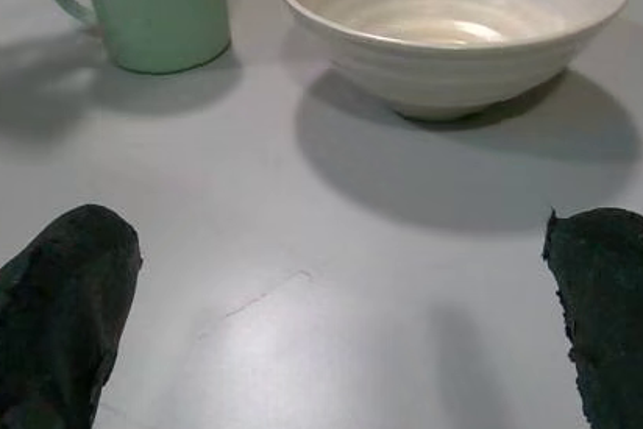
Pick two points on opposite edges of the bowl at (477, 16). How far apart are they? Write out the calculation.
Physical size ≈ 13.4 cm
Edge pixels: (295, 16), (614, 16)
Size in the image = 614 − 295 = 319 px
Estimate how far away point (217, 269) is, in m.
0.252
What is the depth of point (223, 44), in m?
0.378
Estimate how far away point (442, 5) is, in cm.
35.3
